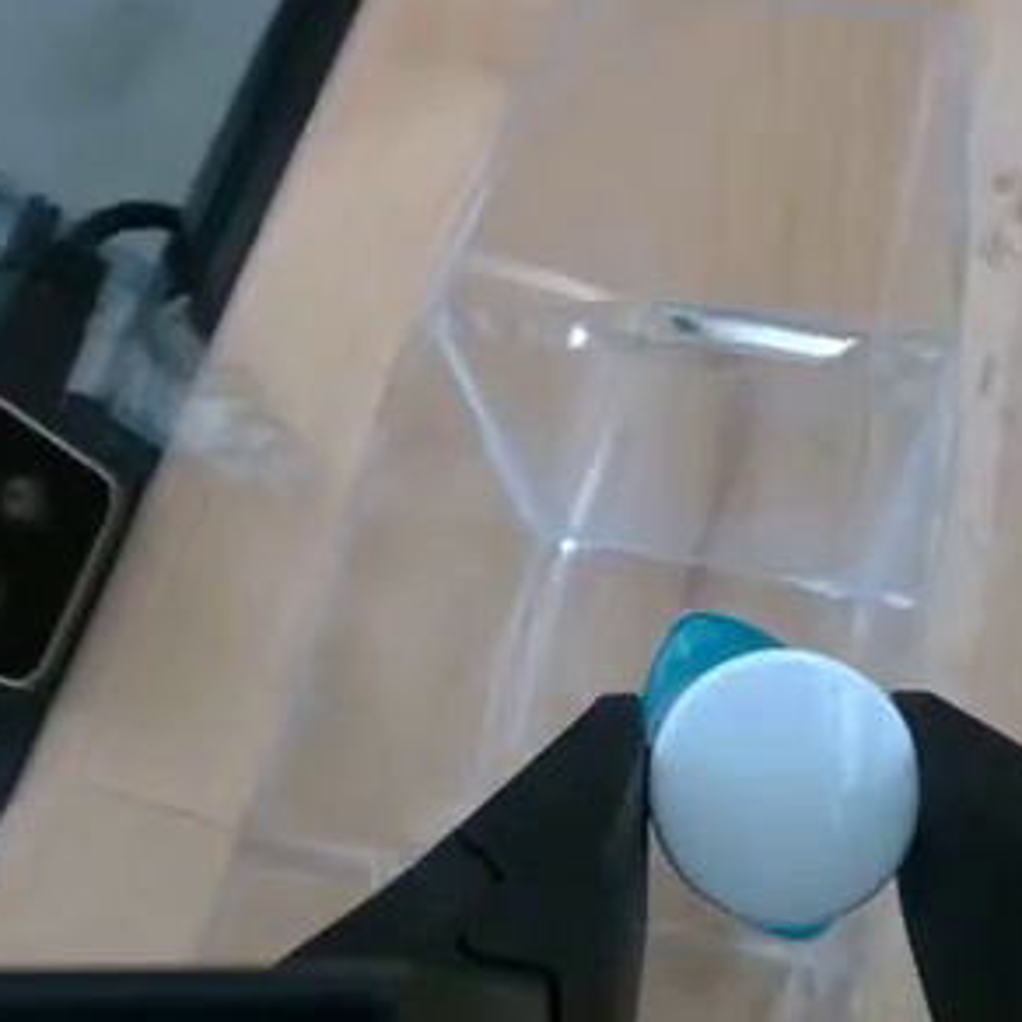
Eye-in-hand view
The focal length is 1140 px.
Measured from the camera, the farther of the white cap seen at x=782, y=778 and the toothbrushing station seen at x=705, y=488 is the toothbrushing station.
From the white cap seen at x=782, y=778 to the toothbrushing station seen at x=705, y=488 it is five inches.
